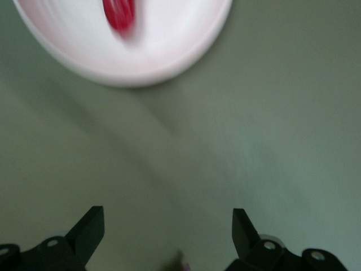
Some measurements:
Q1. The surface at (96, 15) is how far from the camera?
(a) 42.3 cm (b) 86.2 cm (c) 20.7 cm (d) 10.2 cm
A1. (c) 20.7 cm

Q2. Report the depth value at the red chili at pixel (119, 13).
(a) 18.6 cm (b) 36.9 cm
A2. (a) 18.6 cm

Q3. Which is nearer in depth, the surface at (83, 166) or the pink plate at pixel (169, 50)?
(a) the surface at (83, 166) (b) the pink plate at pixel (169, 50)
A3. (b) the pink plate at pixel (169, 50)

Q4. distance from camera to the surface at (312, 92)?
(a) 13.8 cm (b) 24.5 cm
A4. (b) 24.5 cm

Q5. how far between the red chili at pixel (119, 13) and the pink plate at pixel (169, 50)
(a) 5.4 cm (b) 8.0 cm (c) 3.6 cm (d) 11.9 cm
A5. (a) 5.4 cm

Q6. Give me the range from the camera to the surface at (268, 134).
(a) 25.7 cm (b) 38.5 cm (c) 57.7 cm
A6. (a) 25.7 cm

